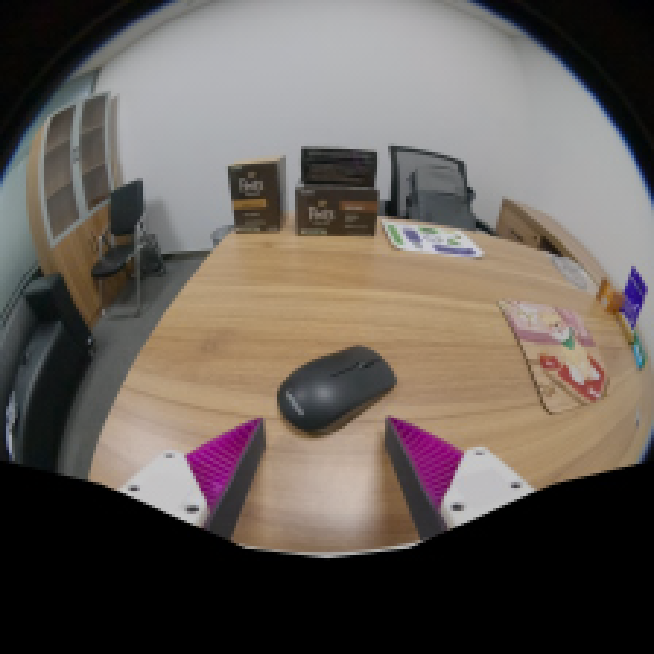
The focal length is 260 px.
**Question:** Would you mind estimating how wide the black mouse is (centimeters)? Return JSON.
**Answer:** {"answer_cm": 5.9}

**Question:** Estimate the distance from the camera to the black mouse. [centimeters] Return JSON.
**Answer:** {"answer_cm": 19.6}

